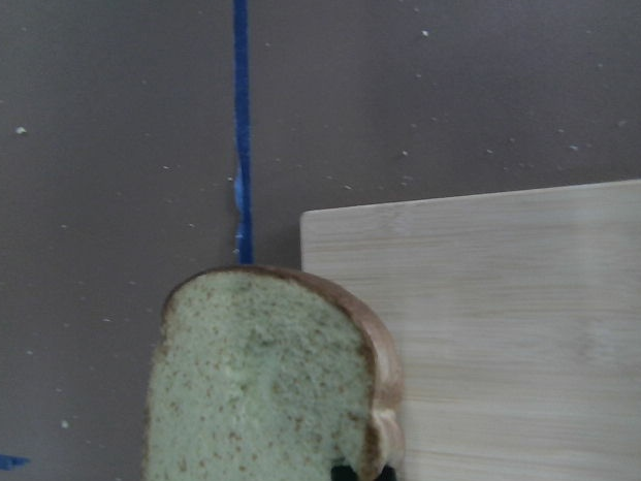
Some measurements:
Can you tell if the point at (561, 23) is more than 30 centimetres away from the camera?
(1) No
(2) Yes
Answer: 1
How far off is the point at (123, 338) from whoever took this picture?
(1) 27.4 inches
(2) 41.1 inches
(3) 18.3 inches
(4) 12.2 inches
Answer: 4
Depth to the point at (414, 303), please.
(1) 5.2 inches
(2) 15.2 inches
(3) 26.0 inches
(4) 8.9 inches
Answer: 4
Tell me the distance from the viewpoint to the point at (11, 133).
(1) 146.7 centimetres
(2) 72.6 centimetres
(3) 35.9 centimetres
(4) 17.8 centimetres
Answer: 3
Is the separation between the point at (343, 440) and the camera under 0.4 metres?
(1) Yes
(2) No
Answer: 1
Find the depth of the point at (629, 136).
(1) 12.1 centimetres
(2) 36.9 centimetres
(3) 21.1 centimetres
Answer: 3
